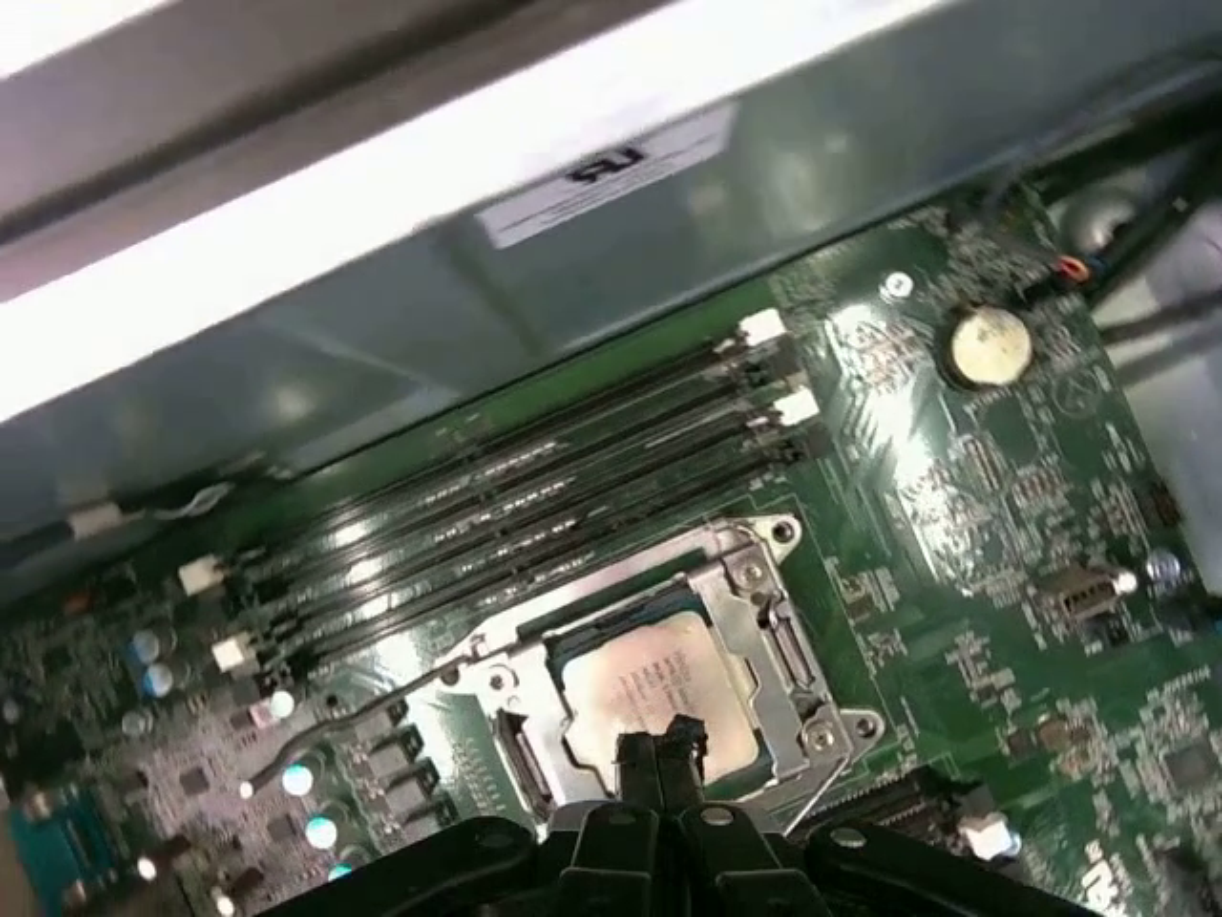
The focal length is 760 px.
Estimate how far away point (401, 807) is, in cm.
19.4
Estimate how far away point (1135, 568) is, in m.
0.197
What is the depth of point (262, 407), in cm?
12.8
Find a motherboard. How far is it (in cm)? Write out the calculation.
Location: (846, 514)
Edges: (117, 560), (1190, 560)
Apparent size = 1190 - 117 = 1073 px
Physical size ~ 28.4 cm
Depth = focal length * physical size / apparent size = 760 * 28.4 / 1073 = 20.1 cm
